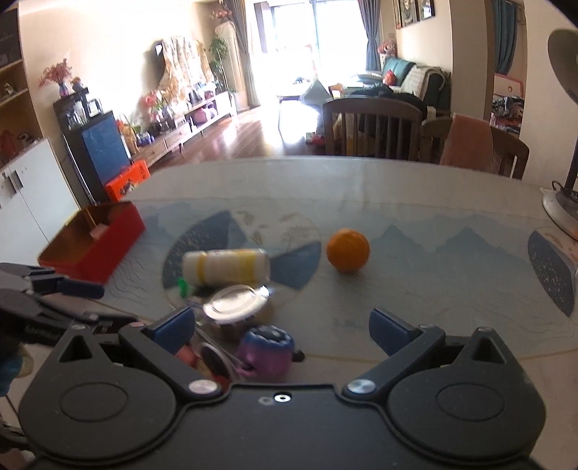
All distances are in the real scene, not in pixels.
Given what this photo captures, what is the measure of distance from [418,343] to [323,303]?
233 millimetres

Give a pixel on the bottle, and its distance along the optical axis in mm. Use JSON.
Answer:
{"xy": [226, 269], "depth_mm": 316}

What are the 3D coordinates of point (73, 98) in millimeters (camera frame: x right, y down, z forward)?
(-1865, -1338, 1566)

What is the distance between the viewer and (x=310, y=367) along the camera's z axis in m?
0.249

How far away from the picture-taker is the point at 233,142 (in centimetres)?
309.7

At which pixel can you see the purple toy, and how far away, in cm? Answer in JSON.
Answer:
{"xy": [267, 349], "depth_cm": 22.0}

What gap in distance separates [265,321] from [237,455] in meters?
0.251

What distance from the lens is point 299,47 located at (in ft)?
11.987

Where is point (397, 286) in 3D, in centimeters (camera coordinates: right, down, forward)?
(14.0, 4.6, 30.7)

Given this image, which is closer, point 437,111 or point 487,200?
point 487,200

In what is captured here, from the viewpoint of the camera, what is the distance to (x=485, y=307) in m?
0.256

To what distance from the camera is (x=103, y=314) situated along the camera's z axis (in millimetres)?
182

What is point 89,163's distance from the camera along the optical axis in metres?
1.772

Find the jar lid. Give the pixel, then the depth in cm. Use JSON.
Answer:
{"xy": [235, 302], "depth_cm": 29.2}

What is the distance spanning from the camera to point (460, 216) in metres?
0.387

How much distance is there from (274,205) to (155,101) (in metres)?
3.175

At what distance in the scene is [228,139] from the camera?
3.238 meters

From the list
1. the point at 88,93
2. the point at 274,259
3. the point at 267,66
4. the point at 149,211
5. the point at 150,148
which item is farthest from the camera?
the point at 267,66

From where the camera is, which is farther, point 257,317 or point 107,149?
point 107,149

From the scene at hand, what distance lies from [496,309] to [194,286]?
1.307 feet
